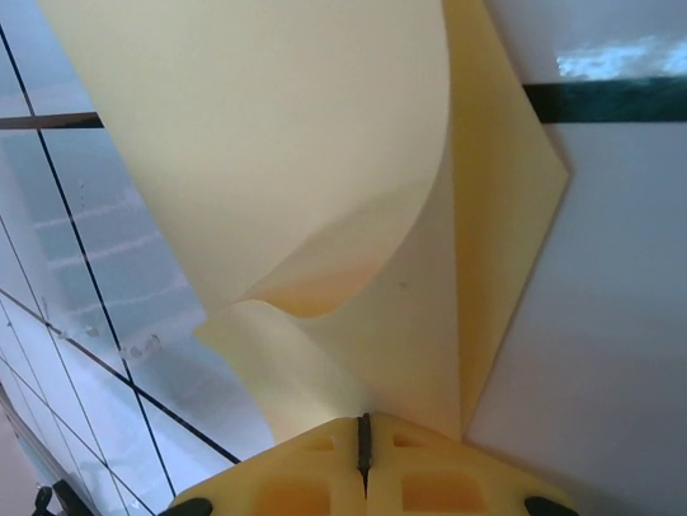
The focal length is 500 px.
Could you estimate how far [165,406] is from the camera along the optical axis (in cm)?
17.7

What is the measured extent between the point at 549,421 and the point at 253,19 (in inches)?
2.79

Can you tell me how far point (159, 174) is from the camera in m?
0.114

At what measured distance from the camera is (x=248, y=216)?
95 millimetres

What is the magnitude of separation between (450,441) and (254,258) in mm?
50

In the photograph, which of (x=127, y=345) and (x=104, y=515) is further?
(x=104, y=515)

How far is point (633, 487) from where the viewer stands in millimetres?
61

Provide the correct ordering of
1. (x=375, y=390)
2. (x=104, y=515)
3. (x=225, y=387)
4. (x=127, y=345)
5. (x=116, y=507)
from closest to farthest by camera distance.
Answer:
(x=375, y=390), (x=225, y=387), (x=127, y=345), (x=116, y=507), (x=104, y=515)

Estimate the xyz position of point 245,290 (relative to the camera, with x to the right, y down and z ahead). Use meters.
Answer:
(-0.021, 0.007, 0.107)

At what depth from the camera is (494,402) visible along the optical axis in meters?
0.071

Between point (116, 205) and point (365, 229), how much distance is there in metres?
0.091

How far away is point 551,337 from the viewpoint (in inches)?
2.40

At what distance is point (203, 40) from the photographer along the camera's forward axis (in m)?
0.085

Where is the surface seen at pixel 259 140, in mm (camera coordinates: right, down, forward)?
(-14, -20, 85)

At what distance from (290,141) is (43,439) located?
1.673 feet

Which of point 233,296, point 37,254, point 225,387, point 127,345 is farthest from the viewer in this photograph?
point 37,254

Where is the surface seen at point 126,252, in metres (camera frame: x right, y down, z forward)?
(-0.063, -0.002, 0.146)

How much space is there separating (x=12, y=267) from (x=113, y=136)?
19.0cm

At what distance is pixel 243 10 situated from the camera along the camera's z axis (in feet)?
0.247

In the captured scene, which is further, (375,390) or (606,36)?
(375,390)

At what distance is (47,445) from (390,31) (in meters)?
0.530

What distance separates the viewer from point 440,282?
69mm
